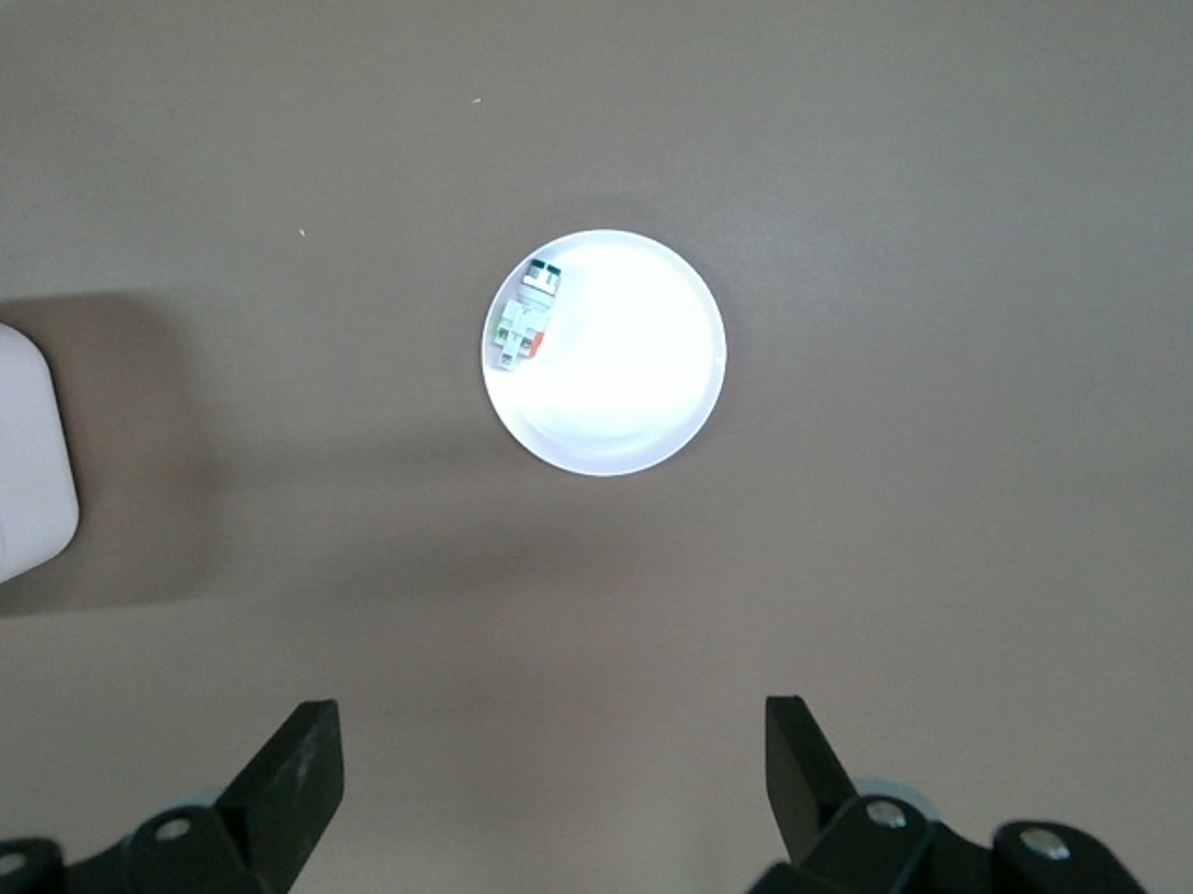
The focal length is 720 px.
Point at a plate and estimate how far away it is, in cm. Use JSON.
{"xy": [619, 386], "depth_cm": 56.4}
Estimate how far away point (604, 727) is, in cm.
60.8
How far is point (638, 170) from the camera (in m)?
0.540
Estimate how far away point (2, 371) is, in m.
0.521
